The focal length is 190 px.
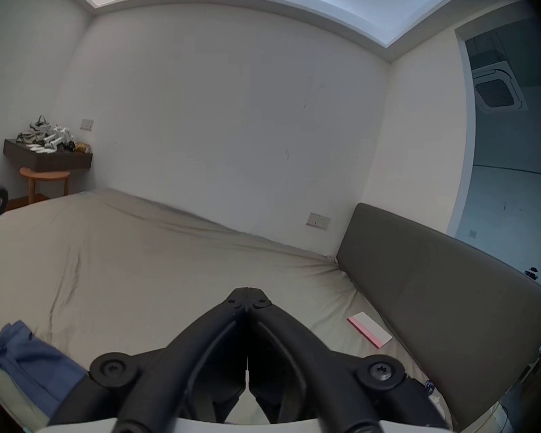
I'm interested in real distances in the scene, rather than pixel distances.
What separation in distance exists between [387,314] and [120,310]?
1.115 meters

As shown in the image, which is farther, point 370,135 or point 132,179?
point 370,135

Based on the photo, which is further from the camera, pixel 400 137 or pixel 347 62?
pixel 347 62

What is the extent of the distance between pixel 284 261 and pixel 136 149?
1374 mm

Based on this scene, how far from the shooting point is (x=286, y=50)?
3.767 feet

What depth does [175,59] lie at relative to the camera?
1.069 metres

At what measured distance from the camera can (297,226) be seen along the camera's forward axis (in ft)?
4.840

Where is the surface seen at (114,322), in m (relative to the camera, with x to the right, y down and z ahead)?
(-0.409, 0.294, 0.357)

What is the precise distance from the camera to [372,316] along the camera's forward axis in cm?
82.5

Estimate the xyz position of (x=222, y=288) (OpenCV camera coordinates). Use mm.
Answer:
(-184, 289, 724)

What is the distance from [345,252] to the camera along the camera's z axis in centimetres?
139.4

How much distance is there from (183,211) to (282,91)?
3.816 ft

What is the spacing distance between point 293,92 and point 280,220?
0.966 m

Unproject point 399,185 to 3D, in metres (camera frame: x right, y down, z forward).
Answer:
(0.829, -0.185, 1.066)

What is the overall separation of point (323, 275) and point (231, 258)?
0.583 m

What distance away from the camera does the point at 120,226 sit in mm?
820

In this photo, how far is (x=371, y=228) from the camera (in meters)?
1.175

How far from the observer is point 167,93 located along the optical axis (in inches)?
44.70

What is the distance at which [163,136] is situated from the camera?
1217 millimetres

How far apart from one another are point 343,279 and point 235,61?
172.8 centimetres
